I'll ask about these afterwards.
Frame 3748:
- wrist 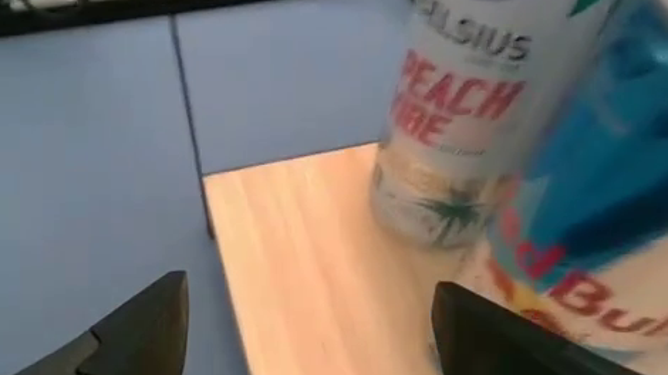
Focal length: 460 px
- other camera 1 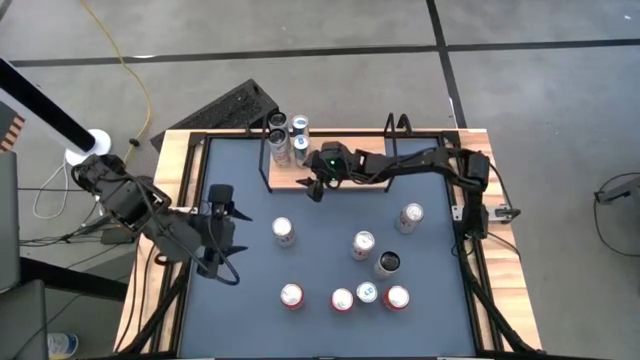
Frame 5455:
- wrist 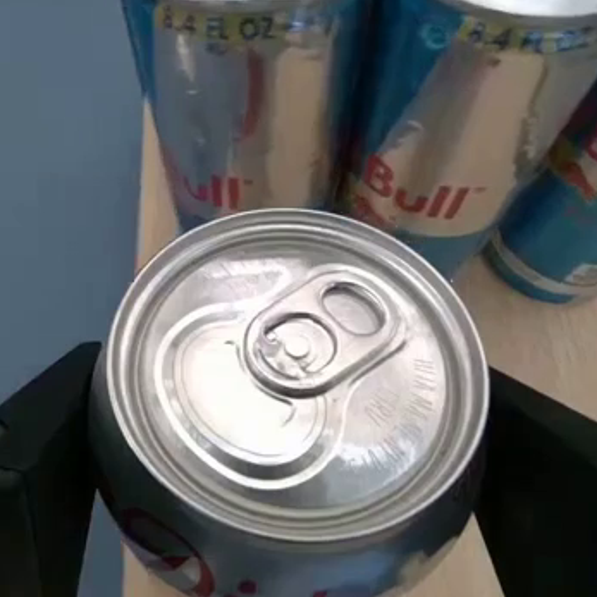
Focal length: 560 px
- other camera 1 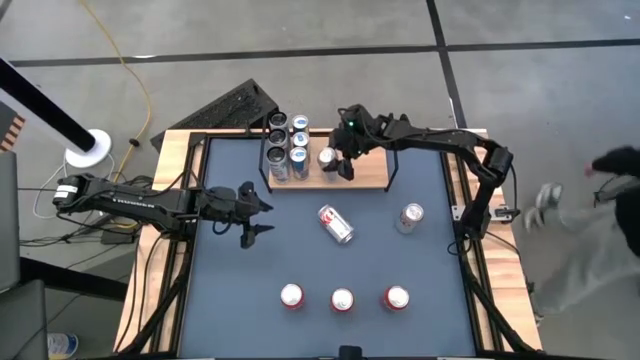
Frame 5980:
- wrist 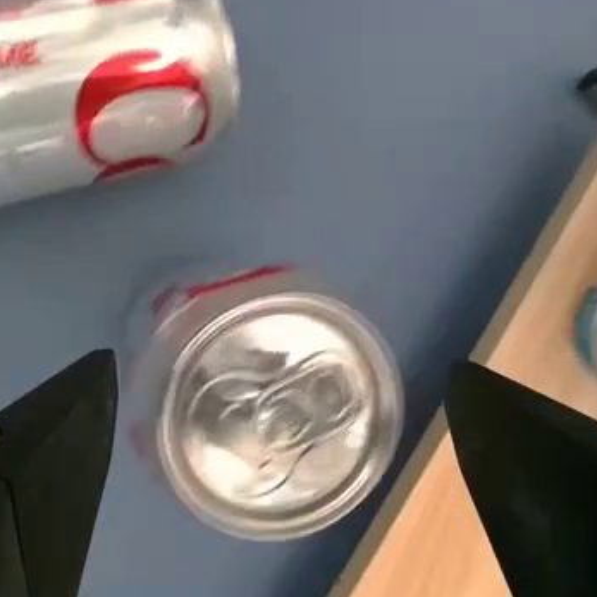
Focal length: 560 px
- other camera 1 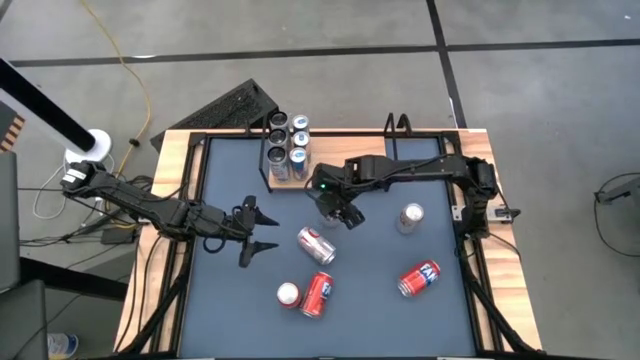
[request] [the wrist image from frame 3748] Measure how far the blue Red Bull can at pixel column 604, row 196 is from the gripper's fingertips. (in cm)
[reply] 6.4 cm
